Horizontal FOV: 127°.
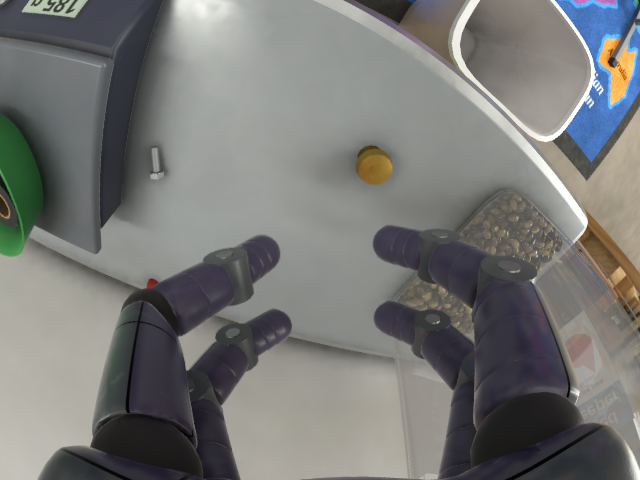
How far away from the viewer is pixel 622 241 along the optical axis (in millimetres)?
1655

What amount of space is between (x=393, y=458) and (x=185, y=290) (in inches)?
17.49

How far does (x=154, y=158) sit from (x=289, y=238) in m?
0.158

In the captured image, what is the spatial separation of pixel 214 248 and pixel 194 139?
12.8 cm

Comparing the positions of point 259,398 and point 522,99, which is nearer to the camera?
point 259,398

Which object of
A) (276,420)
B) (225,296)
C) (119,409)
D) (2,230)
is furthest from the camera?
(276,420)

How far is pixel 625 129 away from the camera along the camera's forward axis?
39.37 inches

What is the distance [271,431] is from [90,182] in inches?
13.67

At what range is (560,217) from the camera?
29.0 cm

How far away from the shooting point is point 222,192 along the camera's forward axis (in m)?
0.262

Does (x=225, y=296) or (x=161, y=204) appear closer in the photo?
(x=225, y=296)

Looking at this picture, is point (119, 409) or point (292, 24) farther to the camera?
point (292, 24)

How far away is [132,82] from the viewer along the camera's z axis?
0.172m

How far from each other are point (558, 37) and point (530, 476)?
90.2cm

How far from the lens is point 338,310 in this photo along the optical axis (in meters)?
0.387

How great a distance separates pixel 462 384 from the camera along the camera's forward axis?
3.63 inches

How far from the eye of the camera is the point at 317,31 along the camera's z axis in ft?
0.569

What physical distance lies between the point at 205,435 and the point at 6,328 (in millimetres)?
389

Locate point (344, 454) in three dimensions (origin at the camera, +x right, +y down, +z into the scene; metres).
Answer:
(0.035, 0.304, 0.329)

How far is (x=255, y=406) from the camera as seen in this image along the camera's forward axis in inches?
13.04

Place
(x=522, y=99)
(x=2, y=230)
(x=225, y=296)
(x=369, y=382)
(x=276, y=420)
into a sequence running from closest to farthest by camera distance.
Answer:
1. (x=225, y=296)
2. (x=2, y=230)
3. (x=276, y=420)
4. (x=369, y=382)
5. (x=522, y=99)

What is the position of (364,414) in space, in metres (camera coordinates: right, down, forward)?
(0.070, 0.275, 0.393)

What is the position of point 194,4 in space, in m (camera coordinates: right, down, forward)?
(-0.094, -0.177, 0.150)
